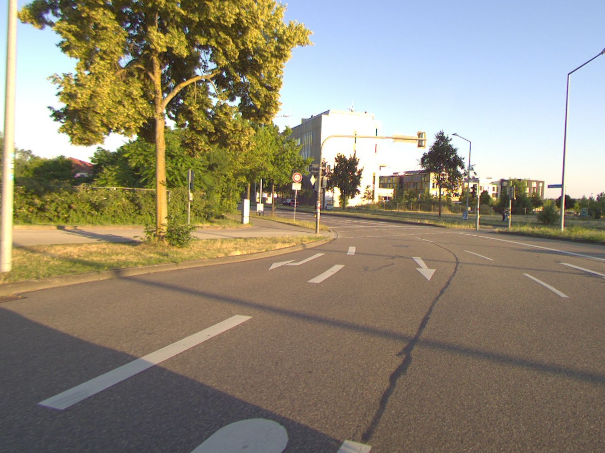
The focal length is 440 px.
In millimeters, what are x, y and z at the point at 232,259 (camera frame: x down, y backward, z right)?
(856, -11846, -1881)

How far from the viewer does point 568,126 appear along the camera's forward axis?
26.3 meters

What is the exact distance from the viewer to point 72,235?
47.6 feet

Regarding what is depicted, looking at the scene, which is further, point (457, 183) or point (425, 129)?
point (457, 183)

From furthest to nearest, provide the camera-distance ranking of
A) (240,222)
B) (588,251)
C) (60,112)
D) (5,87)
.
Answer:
(240,222), (588,251), (60,112), (5,87)

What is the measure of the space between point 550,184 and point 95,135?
26.8m

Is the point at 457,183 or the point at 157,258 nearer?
the point at 157,258

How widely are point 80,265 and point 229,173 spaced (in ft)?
80.4

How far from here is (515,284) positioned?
8.76m

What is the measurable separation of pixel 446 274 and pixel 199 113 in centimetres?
846

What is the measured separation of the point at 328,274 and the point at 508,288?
3512 mm

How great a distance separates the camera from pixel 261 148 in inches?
1411

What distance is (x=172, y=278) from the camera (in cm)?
840

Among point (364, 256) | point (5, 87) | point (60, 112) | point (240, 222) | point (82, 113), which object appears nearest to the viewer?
point (5, 87)

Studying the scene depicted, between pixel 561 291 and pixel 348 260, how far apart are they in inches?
213

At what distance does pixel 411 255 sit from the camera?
13.8 m

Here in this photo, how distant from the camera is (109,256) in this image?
1051cm

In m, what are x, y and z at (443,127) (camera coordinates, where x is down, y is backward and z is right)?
(-12.29, -56.10, 18.05)

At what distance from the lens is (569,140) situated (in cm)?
2643

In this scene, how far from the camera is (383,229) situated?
27.4 m

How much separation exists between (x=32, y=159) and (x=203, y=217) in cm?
6605

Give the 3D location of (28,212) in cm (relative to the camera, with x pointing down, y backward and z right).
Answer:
(-68, -2138, -1345)

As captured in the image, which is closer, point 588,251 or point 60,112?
point 60,112
